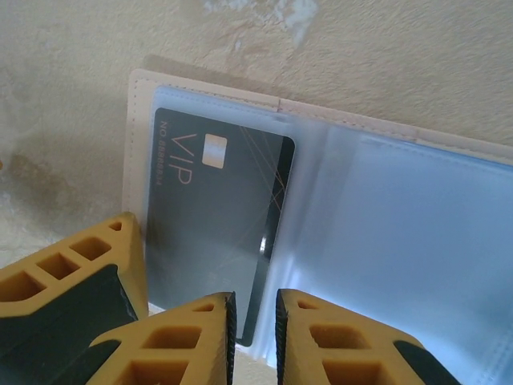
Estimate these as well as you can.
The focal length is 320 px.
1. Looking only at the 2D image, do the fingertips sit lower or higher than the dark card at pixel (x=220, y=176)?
The fingertips are lower in the 2D image.
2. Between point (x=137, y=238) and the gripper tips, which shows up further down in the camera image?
The gripper tips are further down in the camera image.
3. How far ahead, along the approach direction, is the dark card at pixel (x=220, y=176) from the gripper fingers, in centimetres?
In the pointing direction, the distance still to close between the jaws and the dark card at pixel (x=220, y=176) is 3.7 centimetres.
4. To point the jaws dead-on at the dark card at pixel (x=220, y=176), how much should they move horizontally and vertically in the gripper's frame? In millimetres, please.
Aligning the claw with the dark card at pixel (x=220, y=176) in gripper coordinates takes 14 millimetres left and 25 millimetres up.
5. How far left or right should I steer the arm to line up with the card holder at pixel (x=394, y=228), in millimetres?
Measured left/right from the fingertips, the card holder at pixel (x=394, y=228) sits 45 millimetres right.
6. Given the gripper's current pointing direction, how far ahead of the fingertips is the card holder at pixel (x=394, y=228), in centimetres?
In the pointing direction, the distance still to close between the jaws and the card holder at pixel (x=394, y=228) is 1.8 centimetres.
